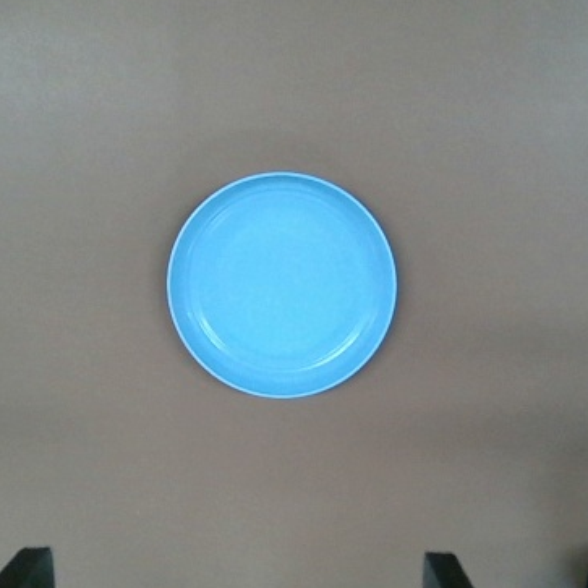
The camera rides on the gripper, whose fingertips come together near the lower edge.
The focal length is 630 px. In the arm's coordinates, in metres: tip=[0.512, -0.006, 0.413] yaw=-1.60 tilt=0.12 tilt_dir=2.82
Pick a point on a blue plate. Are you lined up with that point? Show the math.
Blue plate: at (282, 284)
Spot straight below the gripper: (285, 298)
Error right in the picture ≈ -0.002 m
Error up in the picture ≈ 0.013 m
Picture right, in the arm's axes = (cos(yaw), sin(yaw)) = (cos(-1.60), sin(-1.60)) = (-0.029, -1.000)
Picture up, in the arm's axes = (-sin(yaw), cos(yaw)) = (1.000, -0.029)
Move = error right * picture right + error up * picture up = -0.002 * (-0.029, -1.000) + 0.013 * (1.000, -0.029) = (0.013, 0.002) m
Goal = tip + move = (0.512, -0.006) + (0.013, 0.002) = (0.525, -0.004) m
Distance to move = sqrt(0.013^2 + 0.002^2) = 0.013 m
Lined up (within 0.02 m)? 0.013 < 0.02, so yes
